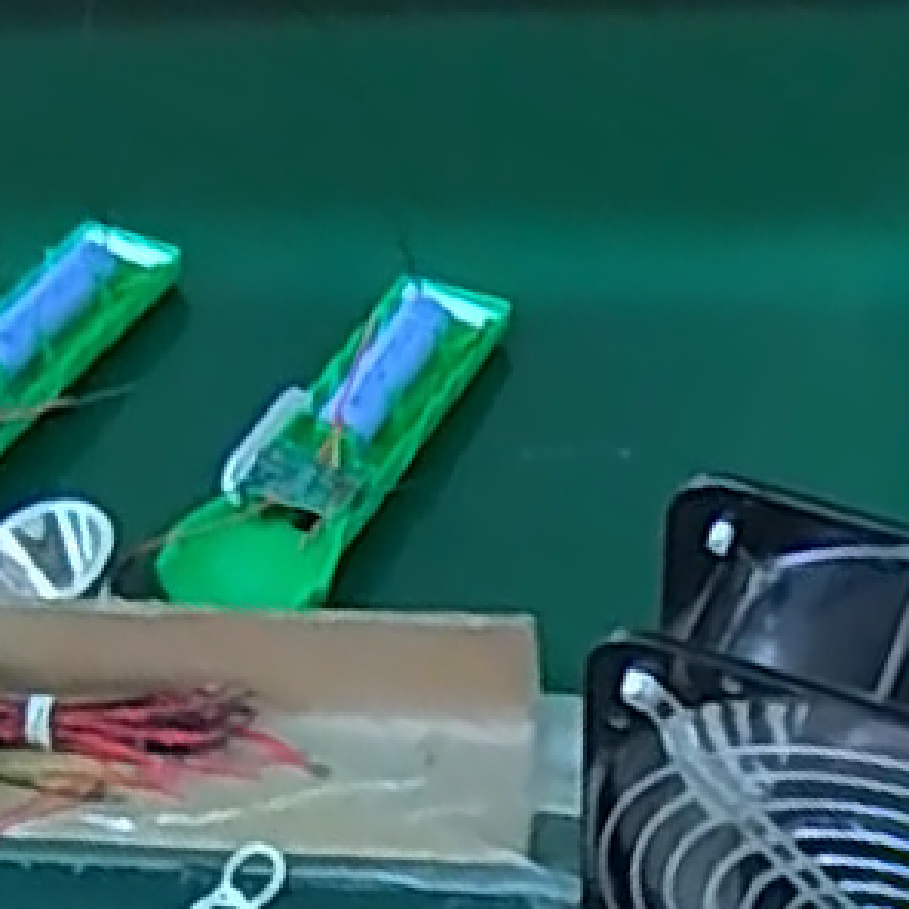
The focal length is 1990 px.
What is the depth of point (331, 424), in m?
0.622
